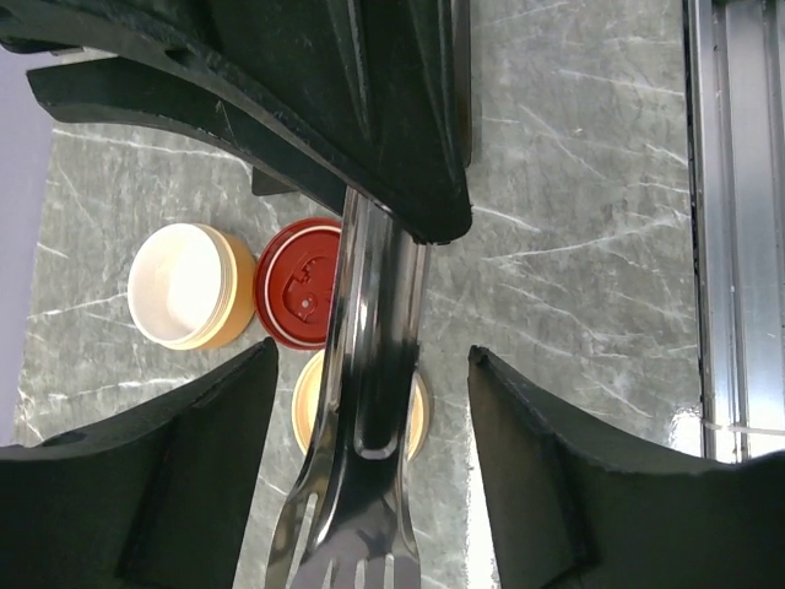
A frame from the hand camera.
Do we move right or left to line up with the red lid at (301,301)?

left

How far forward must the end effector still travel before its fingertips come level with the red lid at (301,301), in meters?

0.192 m

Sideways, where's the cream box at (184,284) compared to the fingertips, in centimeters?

19.8 cm left

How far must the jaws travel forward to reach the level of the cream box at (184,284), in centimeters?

22.3 cm

